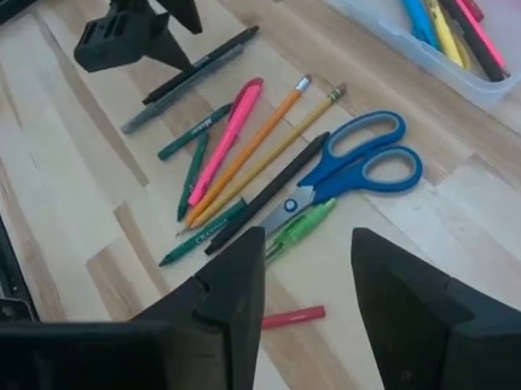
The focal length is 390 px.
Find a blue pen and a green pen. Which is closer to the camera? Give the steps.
Blue pen: at (411, 1), depth ≈ 36.7 cm
Green pen: at (218, 222), depth ≈ 32.7 cm
Compare the depths: 32.7 < 36.7
Closer: green pen
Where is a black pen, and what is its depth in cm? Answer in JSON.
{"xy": [180, 80], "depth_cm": 40.6}
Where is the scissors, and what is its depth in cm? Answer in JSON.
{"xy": [336, 178], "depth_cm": 31.8}
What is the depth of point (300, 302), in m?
0.29
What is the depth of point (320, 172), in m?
0.32
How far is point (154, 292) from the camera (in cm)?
31.9
